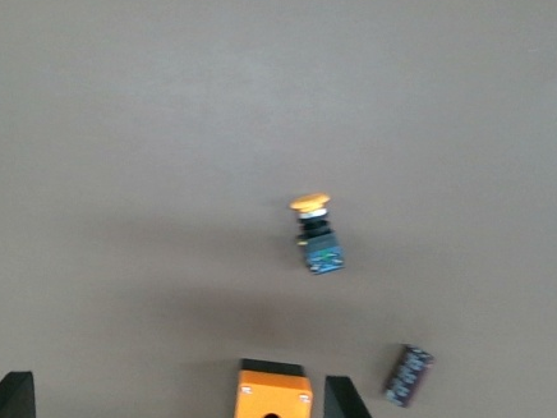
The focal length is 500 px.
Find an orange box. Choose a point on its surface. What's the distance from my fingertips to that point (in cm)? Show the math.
Where the fingertips would meet: at (184, 387), depth ~ 16.4 cm
Orange box: at (274, 394), depth ~ 49.6 cm
Forward = object depth - fingertip depth = 49.6 - 16.4 = 33.2 cm
Right of the fingertips ~ 6.9 cm
Down from the fingertips ~ 12.8 cm
Straight-line distance = sqrt(forward**2 + right**2 + down**2) = sqrt(33.2**2 + 6.9**2 + 12.8**2) = 36.2 cm
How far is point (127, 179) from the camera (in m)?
0.540
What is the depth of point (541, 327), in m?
0.532
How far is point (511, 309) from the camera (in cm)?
53.2
